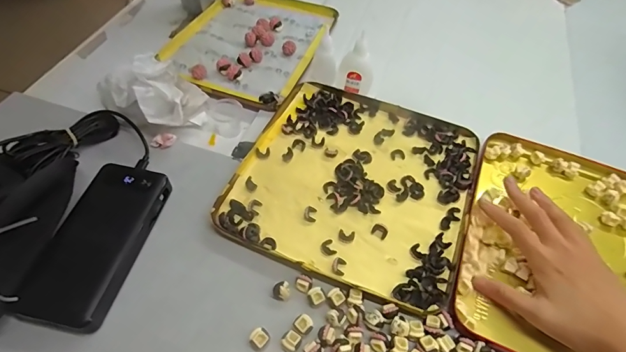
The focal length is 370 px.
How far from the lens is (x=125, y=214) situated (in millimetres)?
355

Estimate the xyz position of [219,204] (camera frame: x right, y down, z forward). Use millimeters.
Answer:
(-95, 29, 378)

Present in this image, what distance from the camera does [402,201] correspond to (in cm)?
40.6

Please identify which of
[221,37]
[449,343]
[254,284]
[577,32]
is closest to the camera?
[449,343]

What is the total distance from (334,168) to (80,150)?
0.287 metres

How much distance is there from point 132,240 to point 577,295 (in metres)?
0.391

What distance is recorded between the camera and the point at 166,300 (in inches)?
13.37

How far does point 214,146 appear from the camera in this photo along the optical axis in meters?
0.454

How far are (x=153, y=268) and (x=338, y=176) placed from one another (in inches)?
8.25

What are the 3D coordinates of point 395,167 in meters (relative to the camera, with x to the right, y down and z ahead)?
(0.096, -0.010, 0.434)

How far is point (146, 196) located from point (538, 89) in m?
0.539

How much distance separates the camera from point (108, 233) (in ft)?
1.124

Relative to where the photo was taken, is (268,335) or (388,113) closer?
(268,335)

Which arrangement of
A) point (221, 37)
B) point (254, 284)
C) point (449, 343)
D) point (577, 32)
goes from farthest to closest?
point (577, 32) → point (221, 37) → point (254, 284) → point (449, 343)

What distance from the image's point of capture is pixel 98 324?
30.9cm

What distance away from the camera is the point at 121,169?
15.35 inches

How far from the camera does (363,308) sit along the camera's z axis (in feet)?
1.082

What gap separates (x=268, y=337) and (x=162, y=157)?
0.782ft

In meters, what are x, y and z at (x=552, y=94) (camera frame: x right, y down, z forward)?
(0.342, -0.116, 0.534)

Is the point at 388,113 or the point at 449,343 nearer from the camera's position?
the point at 449,343

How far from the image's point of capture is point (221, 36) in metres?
0.572

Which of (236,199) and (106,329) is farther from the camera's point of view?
(236,199)

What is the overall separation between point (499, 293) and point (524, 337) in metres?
0.054
